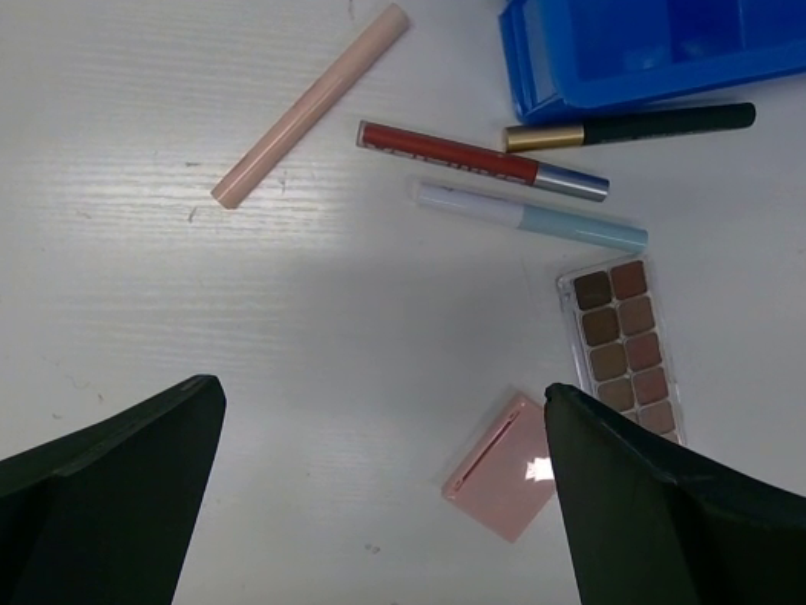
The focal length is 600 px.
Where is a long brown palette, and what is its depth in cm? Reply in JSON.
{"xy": [624, 348], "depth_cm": 33.4}
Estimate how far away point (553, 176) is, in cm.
30.6
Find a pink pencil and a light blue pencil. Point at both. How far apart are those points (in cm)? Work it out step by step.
Pink pencil: at (313, 106), depth ≈ 29.9 cm
Light blue pencil: at (527, 216), depth ≈ 31.6 cm
Offset across the image ≈ 12.2 cm
Depth offset = 31.6 - 29.9 = 1.7 cm
Distance = √(offset across the image² + depth offset²) = √(12.2² + 1.7²) = 12.3 cm
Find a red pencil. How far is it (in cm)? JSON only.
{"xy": [481, 160], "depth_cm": 30.2}
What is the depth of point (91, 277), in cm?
30.9
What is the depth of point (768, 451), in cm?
35.5
